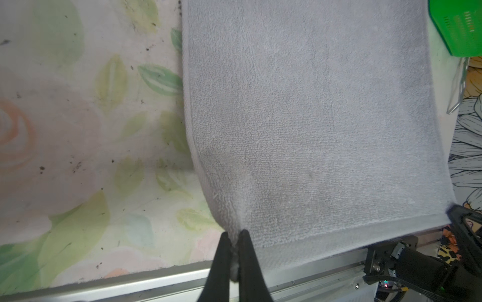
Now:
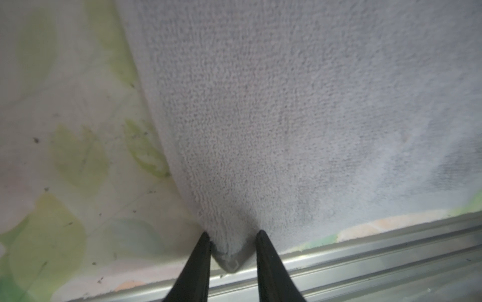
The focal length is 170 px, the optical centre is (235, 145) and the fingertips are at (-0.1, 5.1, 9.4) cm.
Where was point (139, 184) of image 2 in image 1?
[153, 193]
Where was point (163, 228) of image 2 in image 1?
[156, 225]
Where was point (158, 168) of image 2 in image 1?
[166, 185]
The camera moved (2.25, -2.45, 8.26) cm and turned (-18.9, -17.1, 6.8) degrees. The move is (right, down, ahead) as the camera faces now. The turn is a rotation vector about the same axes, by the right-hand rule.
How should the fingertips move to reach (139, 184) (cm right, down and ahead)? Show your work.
Same point in image 1: (153, 193)
Lens distortion: small
With the camera's turn undone = (153, 193) rotated by (18.9, 17.1, -6.8) degrees = (214, 139)
Disparity in x = 214 - 139 = 75 px
Pixels from centre = 214 - 235 = -21 px
Depth = (focal length * move right - pixels from centre * move ahead) / disparity = (170 * 2.25 - (-21) * 8.26) / 75 = (382.5 - (-173.46)) / 75 = 555.96 / 75 = 7.4 cm
Right of the camera = (x - centre x) * depth / focal length = (139 - 235) * 7.4 / 170 = -4.2 cm
Down from the camera = (y - centre y) * depth / focal length = (184 - 145) * 7.4 / 170 = 1.7 cm
From the fingertips = (right, down, depth) - fingertips = (-4.2, 1.7, 7.4) - (-0.1, 5.1, 9.4) = (-4.1, -3.4, -2.0) cm
Would the fingertips close on that exact spot? no
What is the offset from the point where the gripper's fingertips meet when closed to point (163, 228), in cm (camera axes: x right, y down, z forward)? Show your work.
Same point in image 1: (156, 225)
Lens distortion: small
With the camera's turn undone = (156, 225) rotated by (18.9, 17.1, -6.8) degrees = (221, 165)
Disparity in y = 165 - 228 = -63 px
Pixels from centre = 165 - 145 = 20 px
Depth = (focal length * move down - pixels from centre * move ahead) / disparity = (170 * (-2.45) - 20 * 8.26) / (-63) = (-416.5 - 165.2) / (-63) = -581.7 / (-63) = 9.2 cm
Right of the camera: about -3.9 cm
Down from the camera: about 4.2 cm
From the fingertips = (right, down, depth) - fingertips = (-3.9, 4.2, 9.2) - (-0.1, 5.1, 9.4) = (-3.8, -0.9, -0.2) cm
Would the fingertips close on that exact spot? maybe
